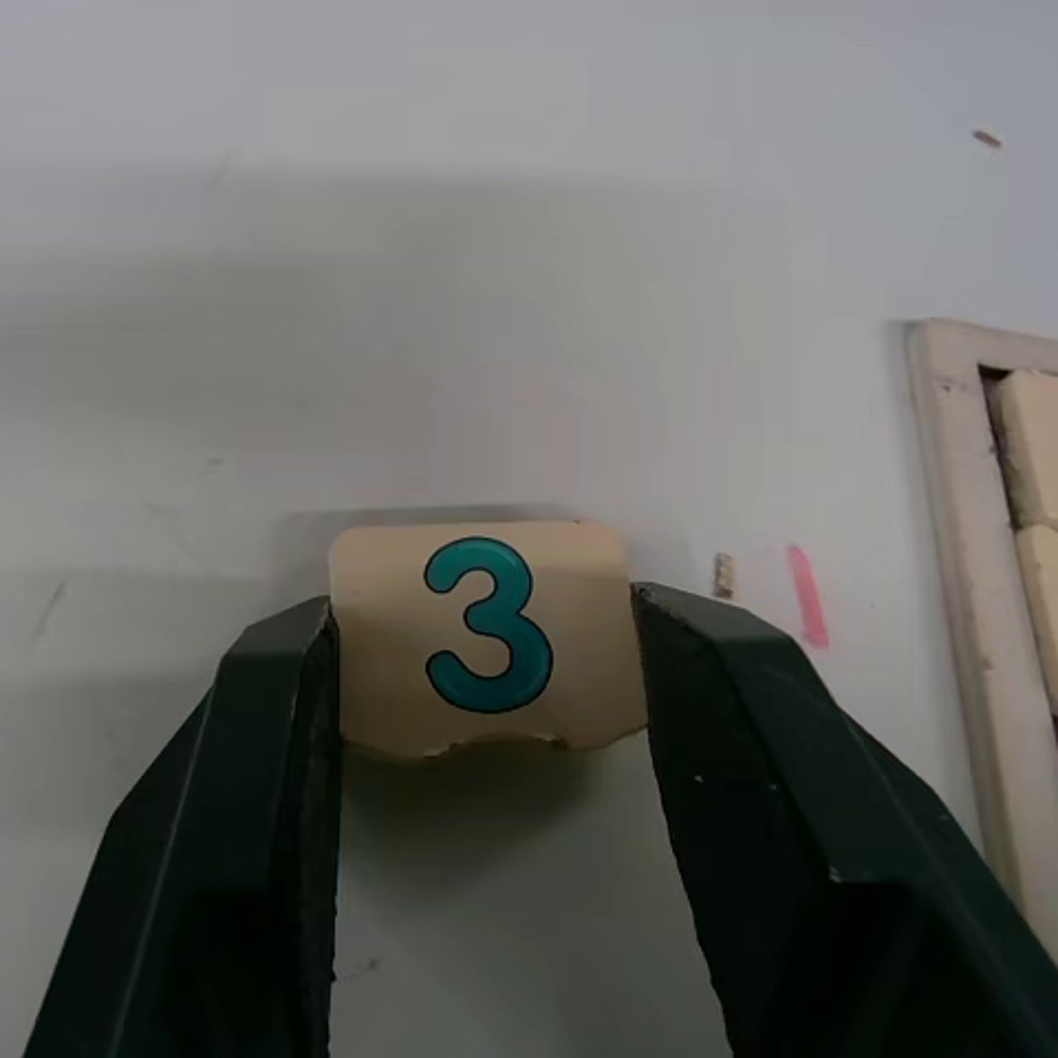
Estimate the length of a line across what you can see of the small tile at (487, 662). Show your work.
Physical size ≈ 2.5 cm
Endpoints: (480, 522), (492, 740)
Size in pixels = √((492 − 480)² + (740 − 522)²) = 218 px
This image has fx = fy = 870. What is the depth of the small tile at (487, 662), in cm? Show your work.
Depth = focal length × physical size ÷ size in pixels = 870 × 2.5 ÷ 218 = 10.0 cm
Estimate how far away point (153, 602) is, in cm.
10.8
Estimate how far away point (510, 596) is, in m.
0.099
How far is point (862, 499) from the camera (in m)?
0.128
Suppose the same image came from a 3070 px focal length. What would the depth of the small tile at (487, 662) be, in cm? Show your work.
Depth = focal length × physical size ÷ size in pixels = 3070 × 2.5 ÷ 218 = 35.2 cm
